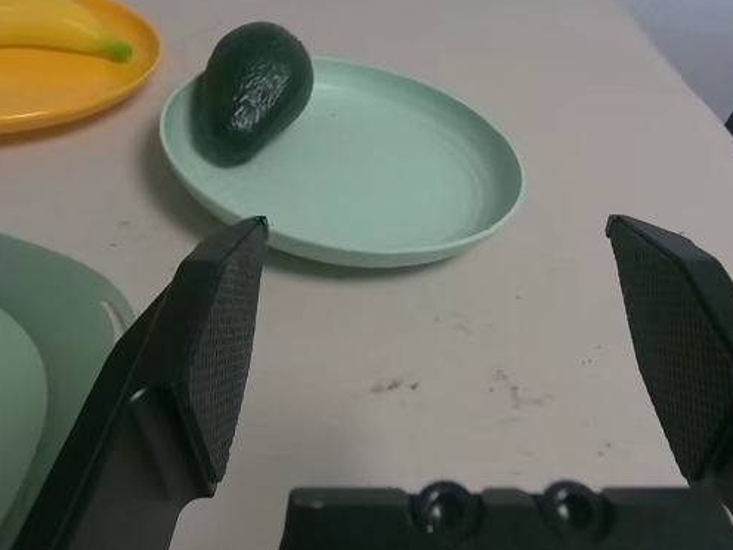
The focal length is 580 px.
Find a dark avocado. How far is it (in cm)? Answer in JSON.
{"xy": [254, 92], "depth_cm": 27.9}
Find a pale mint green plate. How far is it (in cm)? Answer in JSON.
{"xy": [383, 175], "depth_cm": 31.7}
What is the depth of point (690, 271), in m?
0.096
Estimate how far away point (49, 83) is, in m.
0.320
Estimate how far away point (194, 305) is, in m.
0.091
